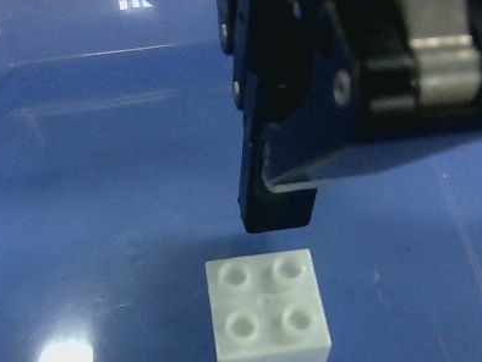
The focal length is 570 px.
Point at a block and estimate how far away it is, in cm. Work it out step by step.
Position in the image: (269, 328)
Edge pixels: (213, 321), (322, 307)
Size in the image = sqrt((322 - 213)**2 + (321 - 307)**2) = 110 px
Real size ~ 3.1 cm
Distance = focal length * real size / size in the image = 570 * 3.1 / 110 = 16.1 cm
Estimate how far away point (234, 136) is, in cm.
22.2
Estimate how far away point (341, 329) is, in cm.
17.9
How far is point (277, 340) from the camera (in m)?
0.16
